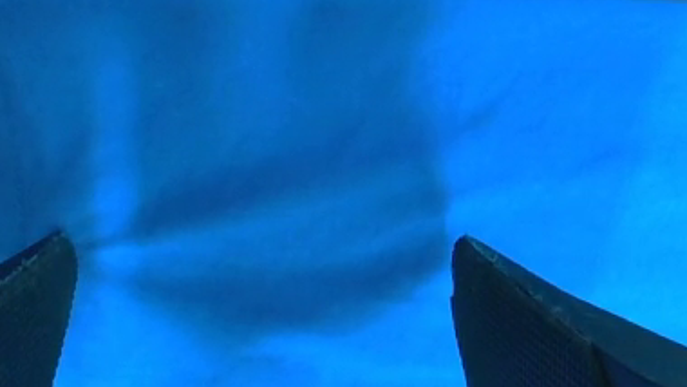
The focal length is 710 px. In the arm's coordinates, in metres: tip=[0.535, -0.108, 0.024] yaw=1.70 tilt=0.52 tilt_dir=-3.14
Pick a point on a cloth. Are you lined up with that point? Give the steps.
Cloth: pixel (263, 154)
Spot straight below the gripper: (258, 245)
Error right in the image ~ 0.001 m
Error up in the image ~ 0.021 m
Image right, in the arm's axes = (cos(yaw), sin(yaw)) = (cos(1.70), sin(1.70)) = (-0.129, 0.992)
Image up, in the arm's axes = (-sin(yaw), cos(yaw)) = (-0.992, -0.129)
Move = error right * image right + error up * image up = 0.001 * (-0.129, 0.992) + 0.021 * (-0.992, -0.129) = (-0.021, -0.002) m
New position = tip + move = (0.535, -0.108) + (-0.021, -0.002) = (0.514, -0.110) m
Length of the move = sqrt((-0.021)**2 + (-0.002)**2) = 0.021 m
Lined up (within 0.02 m)? 0.021 >= 0.02, so no
